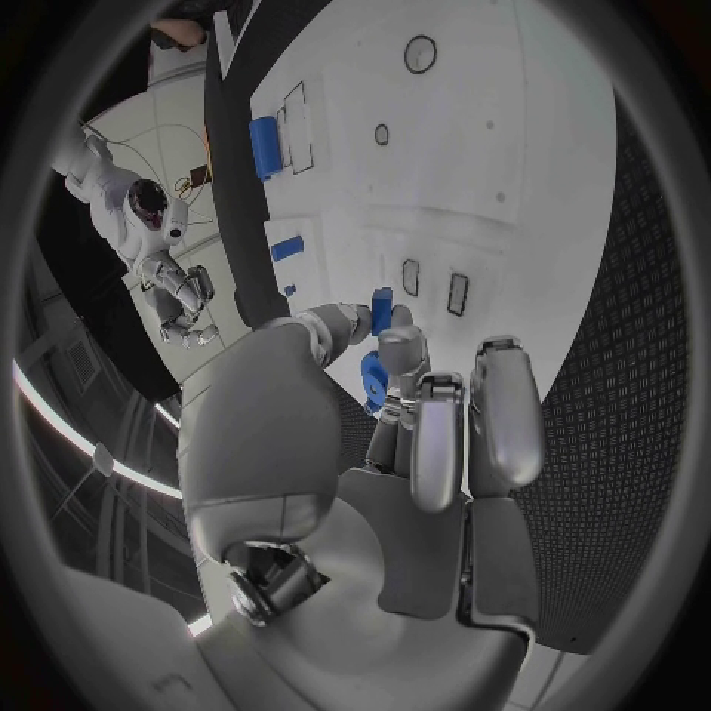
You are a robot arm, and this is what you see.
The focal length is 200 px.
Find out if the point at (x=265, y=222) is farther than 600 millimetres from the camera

no

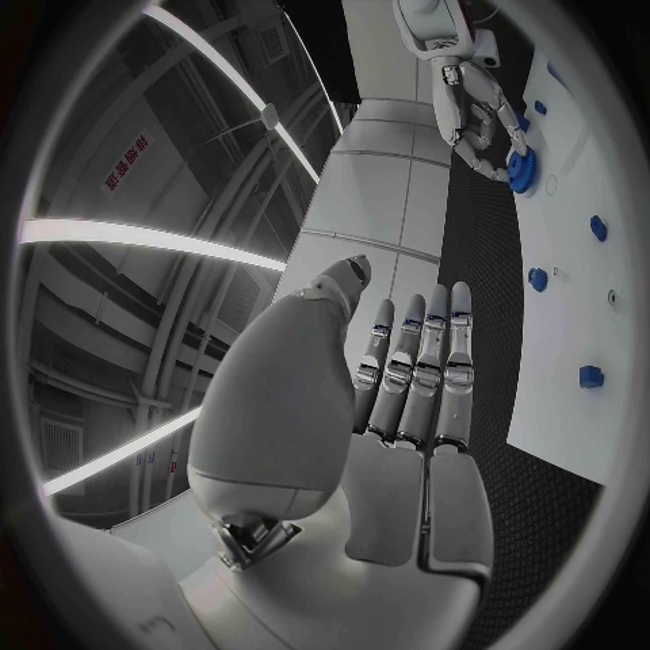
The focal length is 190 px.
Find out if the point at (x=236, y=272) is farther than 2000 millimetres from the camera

yes

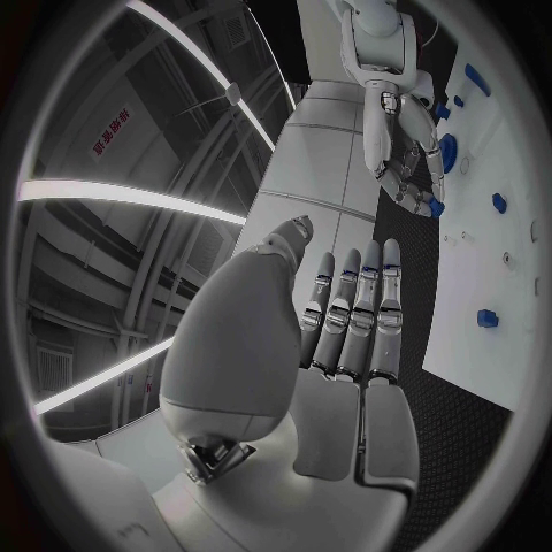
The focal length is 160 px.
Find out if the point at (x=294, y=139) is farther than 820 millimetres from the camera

yes

